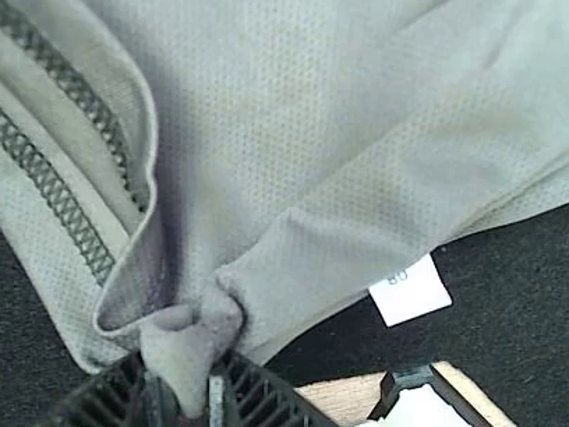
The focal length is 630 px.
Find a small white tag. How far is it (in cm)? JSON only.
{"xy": [412, 289], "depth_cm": 17.4}
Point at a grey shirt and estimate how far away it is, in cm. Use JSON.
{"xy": [301, 127], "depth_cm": 14.1}
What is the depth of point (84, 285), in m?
0.152
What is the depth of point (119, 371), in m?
0.121
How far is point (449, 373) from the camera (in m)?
0.195
